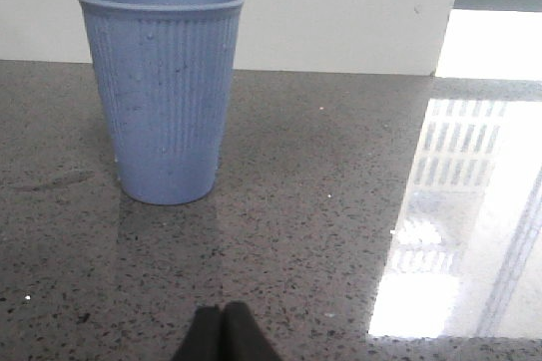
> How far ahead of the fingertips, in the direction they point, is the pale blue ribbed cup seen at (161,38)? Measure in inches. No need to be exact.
5 in.
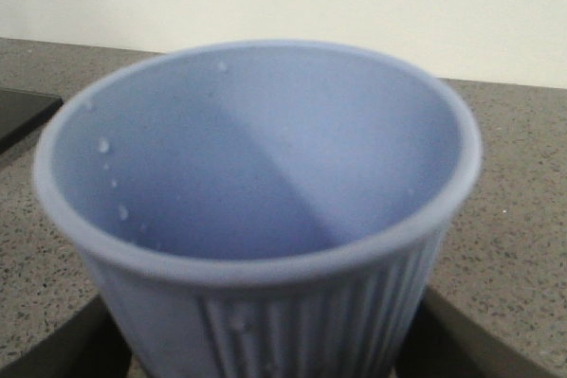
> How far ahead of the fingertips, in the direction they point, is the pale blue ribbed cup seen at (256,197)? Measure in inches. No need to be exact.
1 in.
